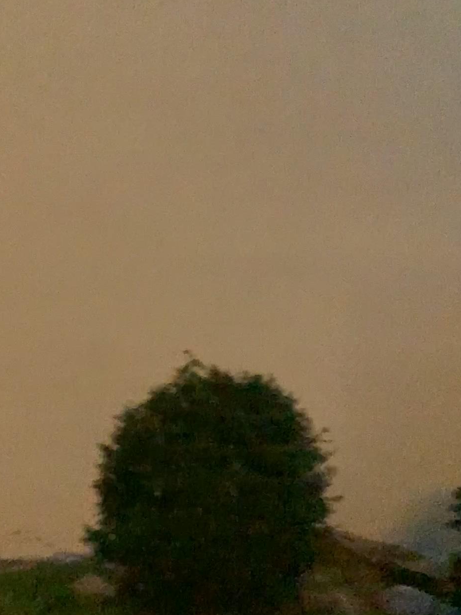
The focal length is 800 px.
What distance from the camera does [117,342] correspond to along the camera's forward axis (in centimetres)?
480

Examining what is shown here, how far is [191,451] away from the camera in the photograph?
9.53ft

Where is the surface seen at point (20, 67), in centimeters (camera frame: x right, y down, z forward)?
(-126, -144, 471)

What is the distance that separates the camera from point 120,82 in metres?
4.89

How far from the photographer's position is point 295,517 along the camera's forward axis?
2.94m

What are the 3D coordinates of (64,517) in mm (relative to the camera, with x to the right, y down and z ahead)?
(-968, 1230, 4625)

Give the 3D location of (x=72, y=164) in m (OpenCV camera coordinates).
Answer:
(-0.96, -0.87, 4.77)

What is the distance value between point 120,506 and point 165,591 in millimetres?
362

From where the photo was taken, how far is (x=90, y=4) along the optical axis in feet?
15.9

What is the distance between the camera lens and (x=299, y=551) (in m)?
2.96

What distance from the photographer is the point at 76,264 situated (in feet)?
15.6

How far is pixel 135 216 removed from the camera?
16.0 feet

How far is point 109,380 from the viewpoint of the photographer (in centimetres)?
478
